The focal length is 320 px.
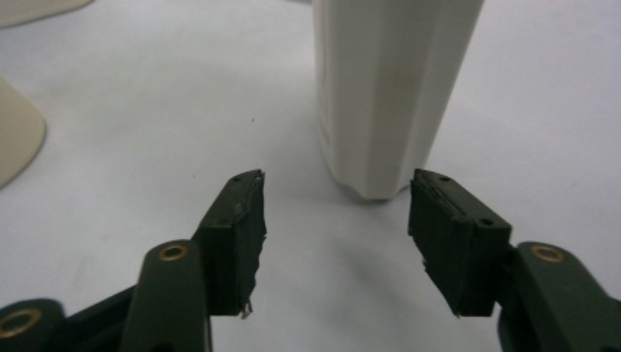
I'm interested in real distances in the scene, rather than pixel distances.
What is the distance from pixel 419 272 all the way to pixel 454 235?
0.06m

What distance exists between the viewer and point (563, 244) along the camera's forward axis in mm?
132

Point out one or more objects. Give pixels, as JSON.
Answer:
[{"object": "blue pump", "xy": [391, 88]}]

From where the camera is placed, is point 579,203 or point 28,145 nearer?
point 579,203

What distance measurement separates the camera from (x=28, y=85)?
0.22m

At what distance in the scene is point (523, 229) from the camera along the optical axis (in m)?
0.14

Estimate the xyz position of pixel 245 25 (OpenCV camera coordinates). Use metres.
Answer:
(-0.048, -0.110, 0.234)

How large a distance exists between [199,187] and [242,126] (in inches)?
1.67

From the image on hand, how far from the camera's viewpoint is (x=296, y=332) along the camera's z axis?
123 mm

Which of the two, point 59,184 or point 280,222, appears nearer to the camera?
point 280,222

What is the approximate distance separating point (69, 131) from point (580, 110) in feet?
0.95

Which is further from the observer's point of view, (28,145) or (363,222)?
(28,145)

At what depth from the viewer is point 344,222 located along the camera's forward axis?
145 millimetres

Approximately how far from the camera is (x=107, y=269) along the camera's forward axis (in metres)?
0.14

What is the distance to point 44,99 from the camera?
21.1 centimetres

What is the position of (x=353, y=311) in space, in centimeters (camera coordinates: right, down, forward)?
(1.7, 5.3, 12.5)

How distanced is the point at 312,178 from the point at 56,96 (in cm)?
18.6

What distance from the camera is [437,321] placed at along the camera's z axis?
0.394ft
